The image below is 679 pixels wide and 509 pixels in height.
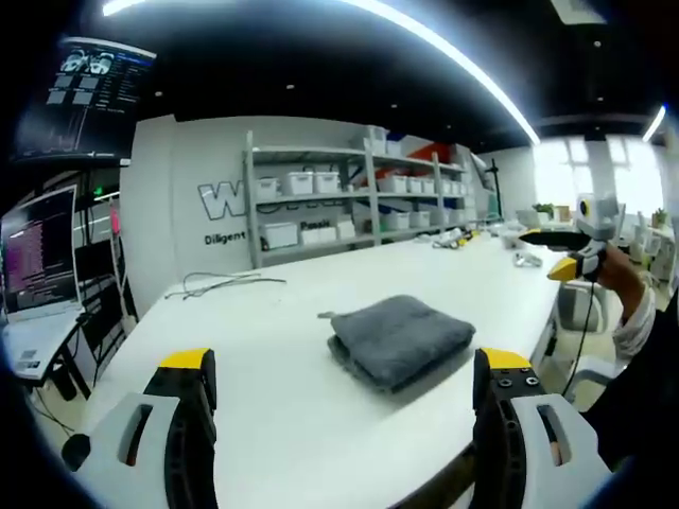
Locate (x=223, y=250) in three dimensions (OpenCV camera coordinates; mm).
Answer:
(-1490, -45, 2519)

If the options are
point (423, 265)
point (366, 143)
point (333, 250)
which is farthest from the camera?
point (333, 250)

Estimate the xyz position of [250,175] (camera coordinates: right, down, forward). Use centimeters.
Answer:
(-92.7, -79.0, 202.8)

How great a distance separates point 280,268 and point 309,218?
2.07 meters

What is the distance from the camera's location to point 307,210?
3.07m

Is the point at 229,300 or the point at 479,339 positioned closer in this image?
the point at 479,339

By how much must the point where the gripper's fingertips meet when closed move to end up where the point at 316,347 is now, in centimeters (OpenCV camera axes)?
(-4.6, 11.6, 25.5)

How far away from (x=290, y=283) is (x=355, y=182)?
291.3 centimetres

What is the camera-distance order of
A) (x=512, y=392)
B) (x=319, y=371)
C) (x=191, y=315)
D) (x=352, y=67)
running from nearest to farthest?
1. (x=512, y=392)
2. (x=319, y=371)
3. (x=191, y=315)
4. (x=352, y=67)

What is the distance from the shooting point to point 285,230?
2.57 metres

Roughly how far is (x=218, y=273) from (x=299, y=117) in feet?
8.21

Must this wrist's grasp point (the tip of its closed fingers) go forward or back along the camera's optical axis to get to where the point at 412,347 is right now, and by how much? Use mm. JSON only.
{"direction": "forward", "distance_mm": 133}

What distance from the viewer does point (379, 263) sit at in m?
1.02

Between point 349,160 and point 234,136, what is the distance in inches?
66.34

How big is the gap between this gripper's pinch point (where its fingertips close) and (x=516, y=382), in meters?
0.10

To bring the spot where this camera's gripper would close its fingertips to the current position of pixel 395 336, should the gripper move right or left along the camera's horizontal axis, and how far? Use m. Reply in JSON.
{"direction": "right", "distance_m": 0.074}

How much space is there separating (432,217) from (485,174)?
2098 millimetres

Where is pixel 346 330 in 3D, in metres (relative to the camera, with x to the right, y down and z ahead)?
(0.004, 0.115, 0.329)

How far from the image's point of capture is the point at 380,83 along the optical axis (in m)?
2.37

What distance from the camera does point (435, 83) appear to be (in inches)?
91.91

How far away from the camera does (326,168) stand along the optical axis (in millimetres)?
3148

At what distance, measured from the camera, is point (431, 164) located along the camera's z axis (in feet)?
11.55

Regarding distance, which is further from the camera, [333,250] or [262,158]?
[333,250]

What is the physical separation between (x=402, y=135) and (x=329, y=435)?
15.513 feet

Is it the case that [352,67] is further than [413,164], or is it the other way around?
[413,164]

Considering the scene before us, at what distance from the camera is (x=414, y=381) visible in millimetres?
258

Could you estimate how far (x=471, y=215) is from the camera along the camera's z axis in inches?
183.93
